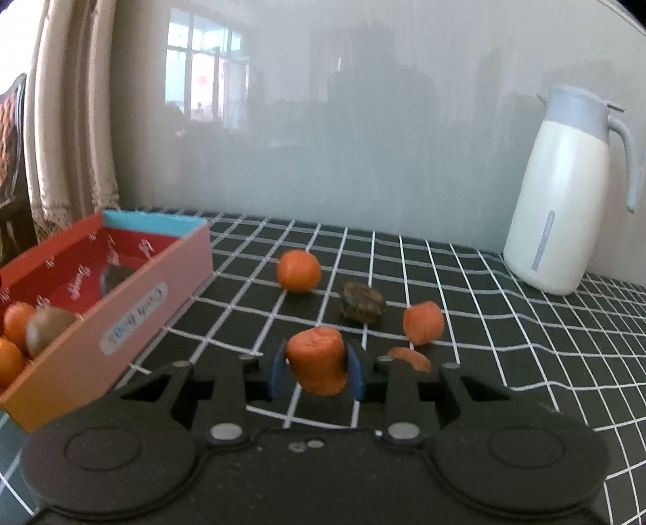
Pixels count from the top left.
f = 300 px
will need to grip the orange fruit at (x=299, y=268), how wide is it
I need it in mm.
39 millimeters

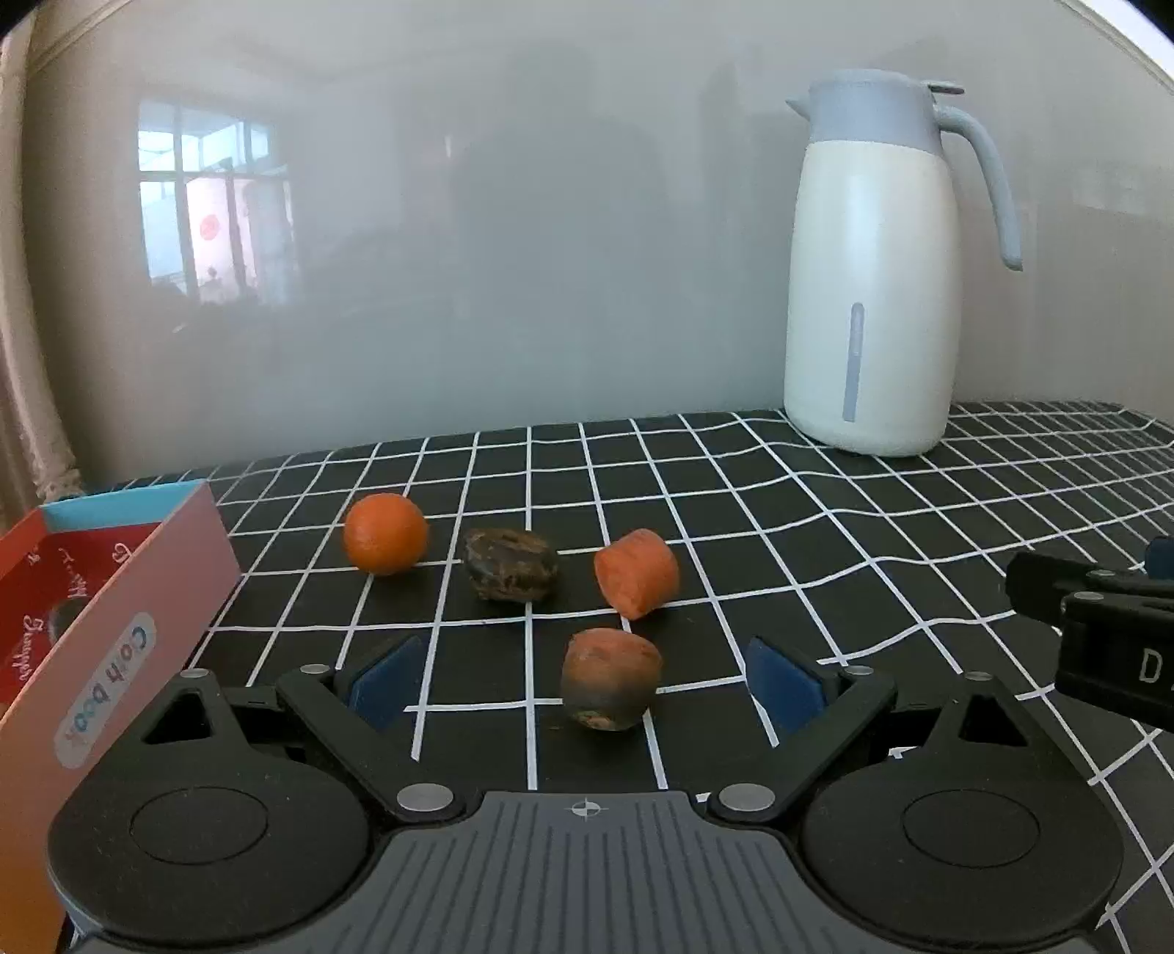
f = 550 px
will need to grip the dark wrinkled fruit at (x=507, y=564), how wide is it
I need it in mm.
38 millimeters

